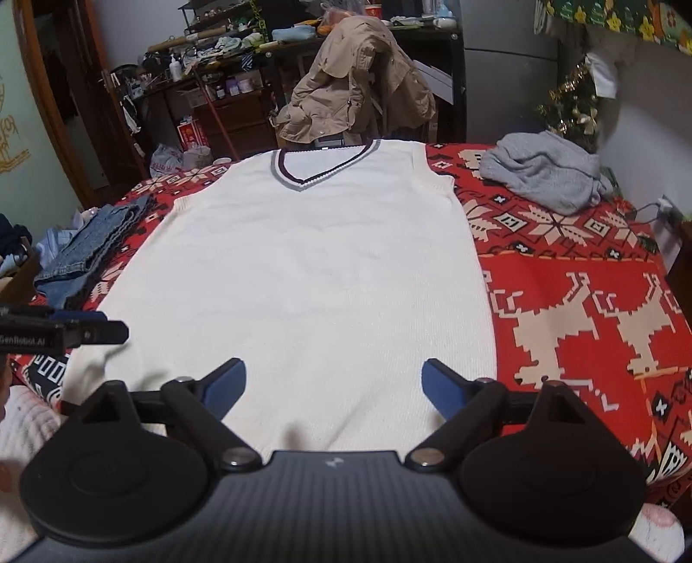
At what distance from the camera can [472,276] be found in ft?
0.894

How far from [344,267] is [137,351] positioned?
225mm

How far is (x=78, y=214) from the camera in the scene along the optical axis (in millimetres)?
1384

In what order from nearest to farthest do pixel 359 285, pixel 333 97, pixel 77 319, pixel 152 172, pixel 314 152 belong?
1. pixel 77 319
2. pixel 359 285
3. pixel 314 152
4. pixel 333 97
5. pixel 152 172

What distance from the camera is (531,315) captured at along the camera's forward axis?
23.6 centimetres

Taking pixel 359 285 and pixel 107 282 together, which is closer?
pixel 359 285

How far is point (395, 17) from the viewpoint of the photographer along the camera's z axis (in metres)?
1.294

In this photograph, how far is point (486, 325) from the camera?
0.233m

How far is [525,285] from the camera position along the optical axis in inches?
10.28

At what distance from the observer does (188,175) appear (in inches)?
24.64

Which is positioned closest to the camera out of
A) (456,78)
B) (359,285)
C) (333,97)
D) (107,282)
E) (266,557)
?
(266,557)

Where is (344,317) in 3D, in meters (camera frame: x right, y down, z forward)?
(0.008, 0.026, 0.267)

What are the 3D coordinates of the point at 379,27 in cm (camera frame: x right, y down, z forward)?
(15.9, -92.3, 86.5)

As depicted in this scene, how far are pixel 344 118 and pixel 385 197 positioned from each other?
77.2 cm

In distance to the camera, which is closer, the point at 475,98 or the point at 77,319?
the point at 77,319

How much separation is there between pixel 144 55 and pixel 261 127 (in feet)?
4.170

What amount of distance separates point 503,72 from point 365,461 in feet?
5.666

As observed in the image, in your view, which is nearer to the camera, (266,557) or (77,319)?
(266,557)

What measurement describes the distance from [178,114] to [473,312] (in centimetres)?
261.5

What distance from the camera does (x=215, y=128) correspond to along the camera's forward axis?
1.804m

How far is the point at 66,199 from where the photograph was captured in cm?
142.5

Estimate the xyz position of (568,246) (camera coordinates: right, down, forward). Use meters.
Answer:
(0.260, -0.045, 0.288)

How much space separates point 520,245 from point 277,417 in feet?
0.944
